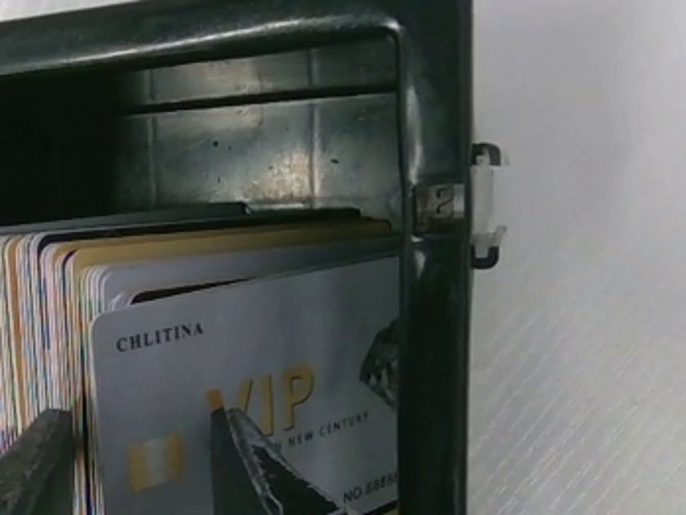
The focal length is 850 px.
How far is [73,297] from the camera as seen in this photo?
5.46 inches

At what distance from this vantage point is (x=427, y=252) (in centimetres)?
13.0

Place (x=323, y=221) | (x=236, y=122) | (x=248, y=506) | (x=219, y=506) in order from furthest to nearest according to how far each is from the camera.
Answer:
(x=236, y=122) → (x=323, y=221) → (x=219, y=506) → (x=248, y=506)

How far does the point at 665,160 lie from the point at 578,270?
0.027 meters

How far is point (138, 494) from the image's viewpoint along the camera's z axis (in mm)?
136

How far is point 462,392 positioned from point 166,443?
0.048 meters

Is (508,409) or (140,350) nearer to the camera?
(140,350)

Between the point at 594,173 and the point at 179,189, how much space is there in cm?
9.4

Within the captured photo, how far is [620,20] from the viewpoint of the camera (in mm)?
195

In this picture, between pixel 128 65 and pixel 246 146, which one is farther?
pixel 246 146

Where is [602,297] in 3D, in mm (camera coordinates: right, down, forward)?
(54, 9, 200)

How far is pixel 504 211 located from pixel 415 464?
83 millimetres

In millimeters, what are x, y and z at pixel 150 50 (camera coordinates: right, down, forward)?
(-30, -33, 133)

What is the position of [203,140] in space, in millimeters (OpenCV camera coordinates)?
(-35, -29, 213)

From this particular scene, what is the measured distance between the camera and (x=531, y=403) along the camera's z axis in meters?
0.205

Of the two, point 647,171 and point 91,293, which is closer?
point 91,293

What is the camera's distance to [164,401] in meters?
0.138

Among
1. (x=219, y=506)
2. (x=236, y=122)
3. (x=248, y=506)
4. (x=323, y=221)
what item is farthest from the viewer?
(x=236, y=122)

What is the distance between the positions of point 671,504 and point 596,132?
0.271ft

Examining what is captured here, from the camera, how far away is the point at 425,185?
0.127 metres

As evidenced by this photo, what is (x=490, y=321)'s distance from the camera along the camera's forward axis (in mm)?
205

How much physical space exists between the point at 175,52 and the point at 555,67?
9.5cm

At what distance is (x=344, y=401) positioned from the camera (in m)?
0.165
